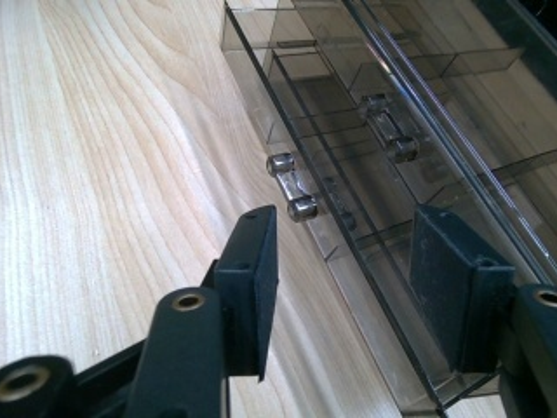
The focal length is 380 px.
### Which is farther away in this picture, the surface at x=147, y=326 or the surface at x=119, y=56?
the surface at x=119, y=56

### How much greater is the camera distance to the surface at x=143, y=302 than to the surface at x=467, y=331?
approximately 12.1 centimetres

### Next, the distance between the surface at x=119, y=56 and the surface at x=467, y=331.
approximately 27.3 centimetres

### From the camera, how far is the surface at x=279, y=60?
approximately 24.5 centimetres

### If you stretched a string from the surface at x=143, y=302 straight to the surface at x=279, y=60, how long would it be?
approximately 16.6 centimetres

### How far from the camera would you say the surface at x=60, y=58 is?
approximately 25.4 centimetres

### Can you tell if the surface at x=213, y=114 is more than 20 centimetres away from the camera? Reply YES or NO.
YES

